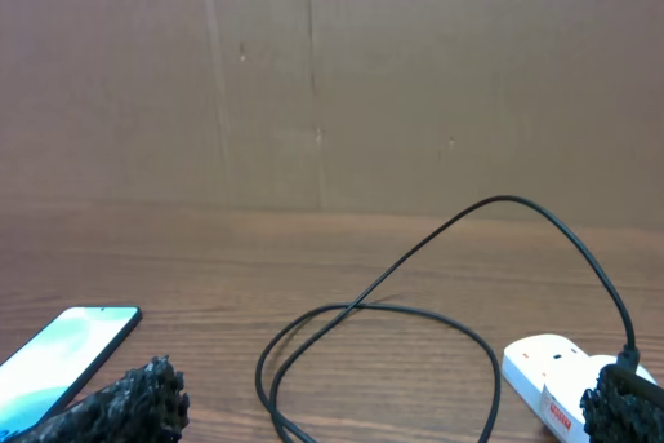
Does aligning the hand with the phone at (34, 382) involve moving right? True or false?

false

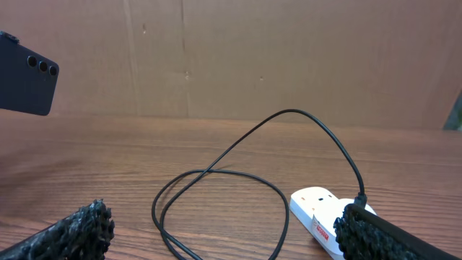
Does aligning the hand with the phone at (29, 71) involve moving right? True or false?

false

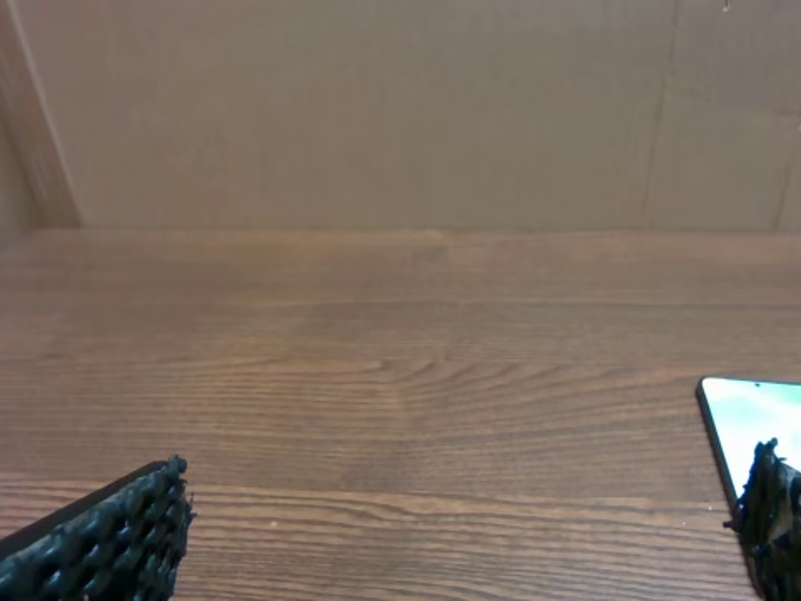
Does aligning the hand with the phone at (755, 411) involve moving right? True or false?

true

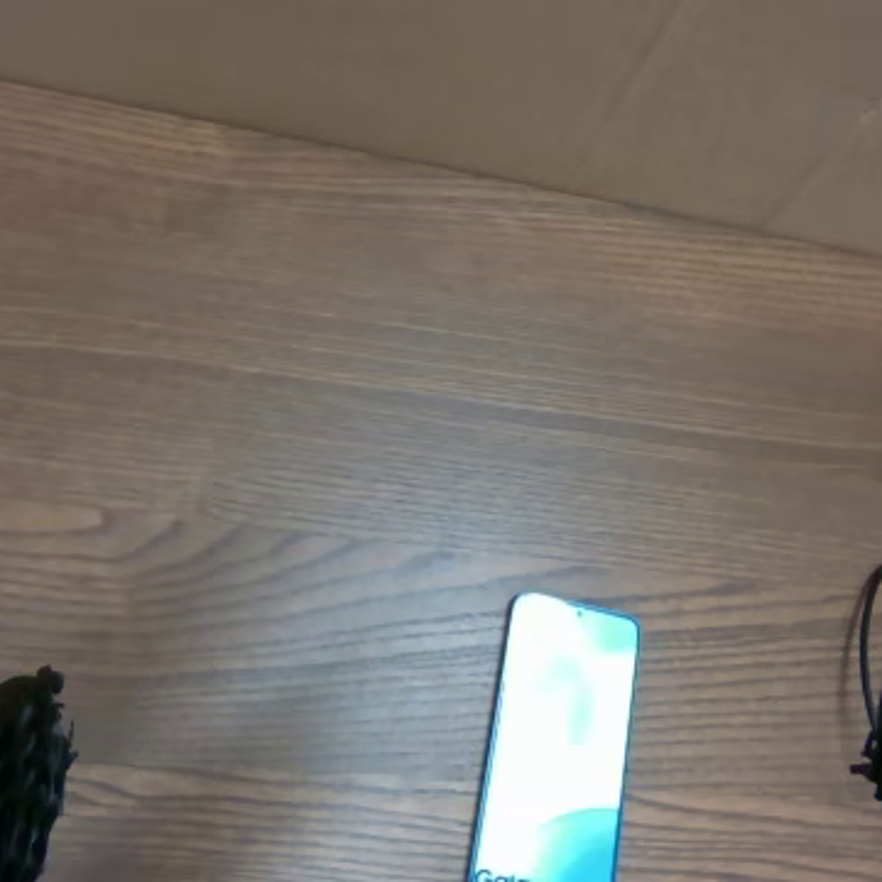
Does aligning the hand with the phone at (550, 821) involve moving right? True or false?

true

